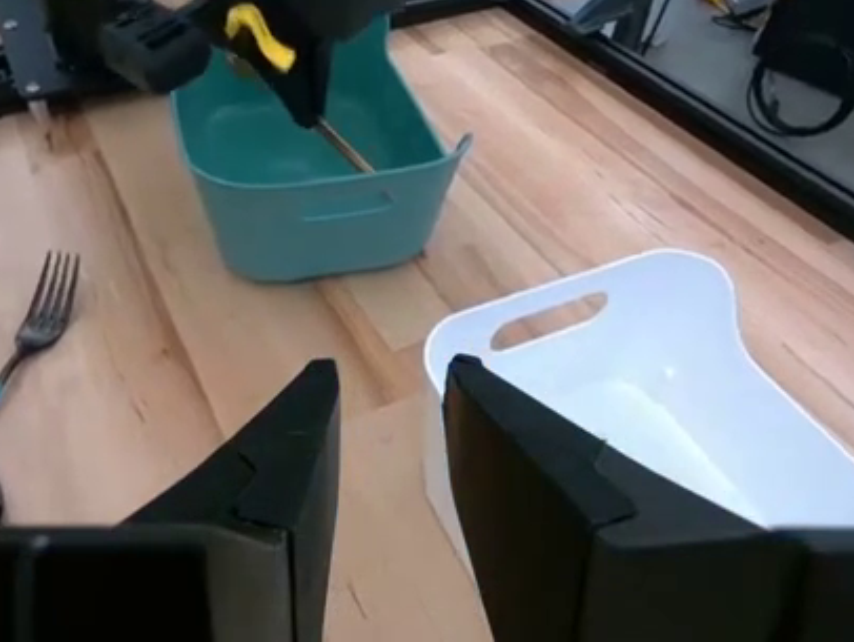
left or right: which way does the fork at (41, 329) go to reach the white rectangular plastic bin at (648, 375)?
right
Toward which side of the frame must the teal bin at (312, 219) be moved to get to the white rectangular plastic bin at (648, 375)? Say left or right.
right
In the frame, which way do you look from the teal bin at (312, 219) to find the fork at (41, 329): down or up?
down
